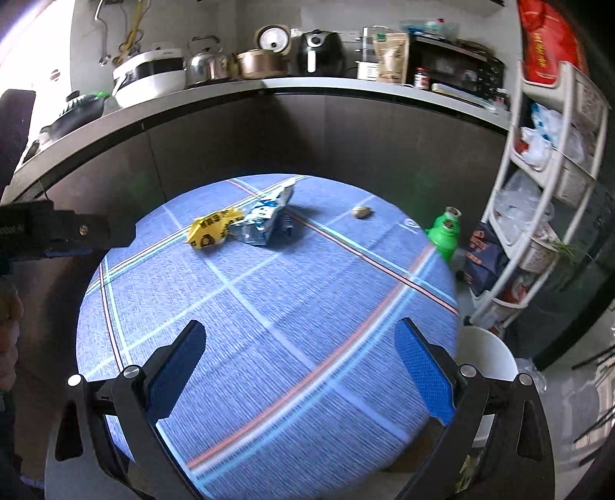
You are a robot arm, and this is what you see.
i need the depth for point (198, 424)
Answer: 15.5 centimeters.
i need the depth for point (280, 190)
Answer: 36.8 centimeters.
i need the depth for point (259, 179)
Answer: 50.1 centimeters.
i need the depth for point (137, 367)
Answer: 6.4 centimeters.
